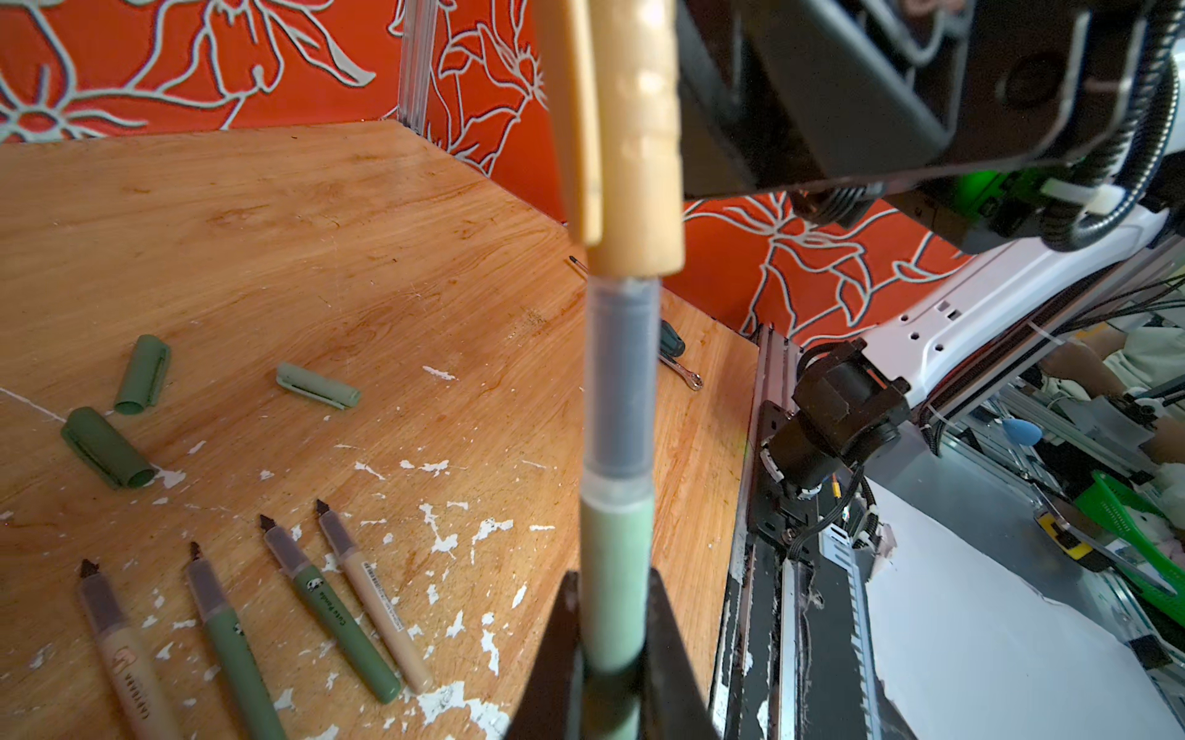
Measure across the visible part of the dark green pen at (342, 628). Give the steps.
Real size ≈ 12.3 cm
Opposite edges: (260, 516), (394, 698)
Size in the image = √((394 - 260)² + (698 - 516)²) = 226 px
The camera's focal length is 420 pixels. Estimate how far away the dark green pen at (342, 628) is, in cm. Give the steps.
Depth = focal length · real size / size in the image = 420 · 12.3 / 226 = 22.9 cm
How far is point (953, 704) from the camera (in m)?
0.338
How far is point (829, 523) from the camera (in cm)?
42.0
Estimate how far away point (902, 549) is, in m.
0.445
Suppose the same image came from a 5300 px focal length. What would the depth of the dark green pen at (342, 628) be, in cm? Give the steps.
Depth = focal length · real size / size in the image = 5300 · 12.3 / 226 = 288.5 cm
